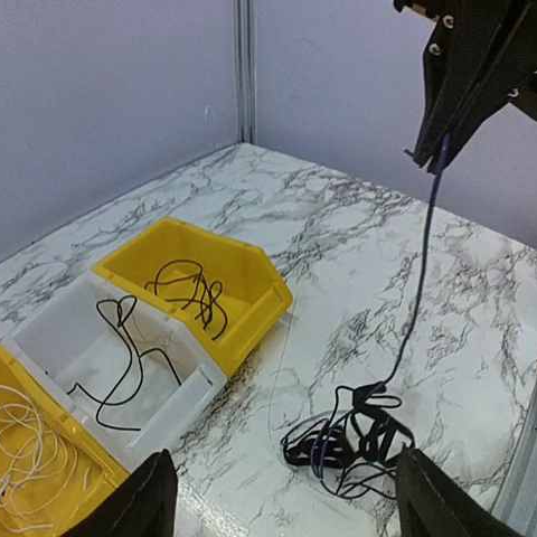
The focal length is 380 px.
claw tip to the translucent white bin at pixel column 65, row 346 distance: 13.5 in.
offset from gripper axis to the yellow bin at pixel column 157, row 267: Left by 6.1 in / down by 3.5 in.
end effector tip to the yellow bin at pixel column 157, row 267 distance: 15.2 in.
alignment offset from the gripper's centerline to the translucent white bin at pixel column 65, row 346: Left by 9.0 in / down by 4.9 in.
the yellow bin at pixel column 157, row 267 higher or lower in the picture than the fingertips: Higher.
